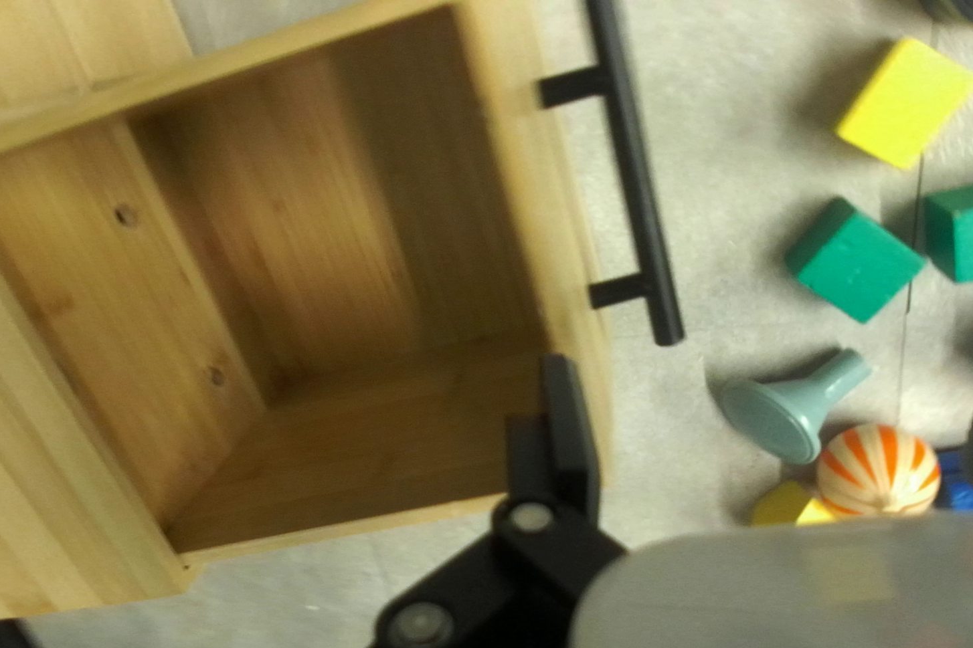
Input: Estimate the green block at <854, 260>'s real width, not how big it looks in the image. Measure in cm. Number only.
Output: 4.7
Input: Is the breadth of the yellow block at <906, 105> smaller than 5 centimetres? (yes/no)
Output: Yes.
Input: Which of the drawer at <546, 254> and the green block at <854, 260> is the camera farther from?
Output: green block
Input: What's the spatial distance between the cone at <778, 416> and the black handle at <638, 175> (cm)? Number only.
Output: 14.8
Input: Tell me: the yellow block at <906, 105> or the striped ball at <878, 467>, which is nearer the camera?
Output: yellow block
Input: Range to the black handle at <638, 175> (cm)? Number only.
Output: 25.1
